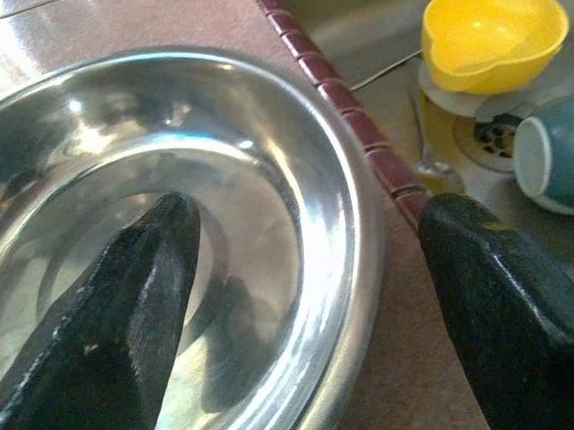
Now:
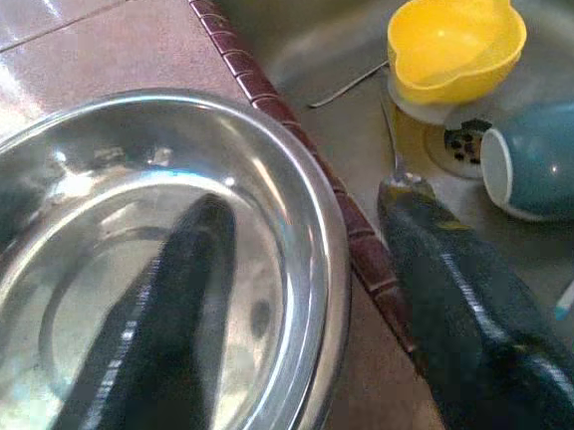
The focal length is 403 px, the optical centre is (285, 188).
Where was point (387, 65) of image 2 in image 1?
[418, 54]
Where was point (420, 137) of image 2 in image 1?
[449, 128]
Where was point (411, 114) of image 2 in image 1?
[440, 105]
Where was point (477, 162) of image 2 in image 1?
[508, 155]
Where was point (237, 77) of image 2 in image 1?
[282, 35]
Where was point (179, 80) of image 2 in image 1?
[223, 37]
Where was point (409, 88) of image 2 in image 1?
[443, 75]
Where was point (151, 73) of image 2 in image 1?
[194, 29]
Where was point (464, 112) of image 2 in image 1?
[496, 106]
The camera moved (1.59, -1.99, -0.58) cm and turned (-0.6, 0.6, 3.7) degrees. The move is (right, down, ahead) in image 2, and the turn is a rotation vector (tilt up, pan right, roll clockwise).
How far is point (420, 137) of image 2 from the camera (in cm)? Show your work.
In image 1: (449, 128)
Lens distortion: small
Without the rotation = (449, 128) rotated by (0.6, -0.6, -3.7) degrees = (440, 114)
Disparity in y = 114 − 137 = -23 px
Pixels from centre = 114 − 188 = -74 px
Depth = (focal length × move down − pixels from centre × move ahead) / disparity = (403 × (-1.99) − (-74) × (-0.58)) / (-23) = (-801.97 − 42.92) / (-23) = -844.89 / (-23) = 36.7 cm
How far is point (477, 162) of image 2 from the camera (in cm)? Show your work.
In image 1: (508, 155)
Lens distortion: small
Without the rotation = (508, 155) rotated by (0.6, -0.6, -3.7) degrees = (500, 137)
Disparity in y = 137 − 162 = -25 px
Pixels from centre = 137 − 188 = -51 px
Depth = (focal length × move down − pixels from centre × move ahead) / disparity = (403 × (-1.99) − (-51) × (-0.58)) / (-25) = (-801.97 − 29.58) / (-25) = -831.55 / (-25) = 33.3 cm
